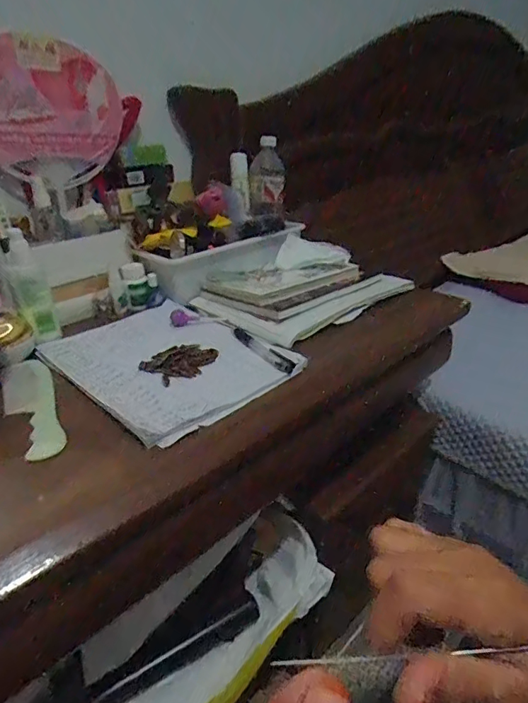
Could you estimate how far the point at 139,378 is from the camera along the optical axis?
527 mm

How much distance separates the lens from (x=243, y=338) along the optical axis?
59.9 centimetres

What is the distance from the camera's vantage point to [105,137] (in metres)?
0.74

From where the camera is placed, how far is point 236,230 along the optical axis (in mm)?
797

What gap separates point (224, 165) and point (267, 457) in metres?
0.66

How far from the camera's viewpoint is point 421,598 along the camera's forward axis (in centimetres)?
19.7

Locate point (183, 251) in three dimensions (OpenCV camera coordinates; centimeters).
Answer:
(-12.2, -15.2, 70.8)

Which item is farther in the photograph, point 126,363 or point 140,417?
point 126,363

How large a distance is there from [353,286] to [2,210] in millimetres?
520

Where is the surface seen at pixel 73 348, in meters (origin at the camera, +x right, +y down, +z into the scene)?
(-0.249, -0.004, 0.607)

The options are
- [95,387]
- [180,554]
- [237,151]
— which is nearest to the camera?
[180,554]

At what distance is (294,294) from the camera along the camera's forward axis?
2.184ft

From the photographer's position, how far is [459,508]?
83.3cm

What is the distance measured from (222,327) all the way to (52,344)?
223 mm

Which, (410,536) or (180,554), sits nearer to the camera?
(410,536)

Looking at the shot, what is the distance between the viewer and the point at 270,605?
604mm

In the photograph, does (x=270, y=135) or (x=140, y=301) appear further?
(x=270, y=135)

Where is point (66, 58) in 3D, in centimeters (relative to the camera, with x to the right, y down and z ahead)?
(-29.2, -43.4, 68.8)

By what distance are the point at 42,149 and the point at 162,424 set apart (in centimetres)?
53.0

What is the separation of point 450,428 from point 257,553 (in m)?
0.41

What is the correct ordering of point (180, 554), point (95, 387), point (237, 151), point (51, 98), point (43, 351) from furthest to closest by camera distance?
1. point (237, 151)
2. point (51, 98)
3. point (43, 351)
4. point (95, 387)
5. point (180, 554)

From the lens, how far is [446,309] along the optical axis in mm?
733

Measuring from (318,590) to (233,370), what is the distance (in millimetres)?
345
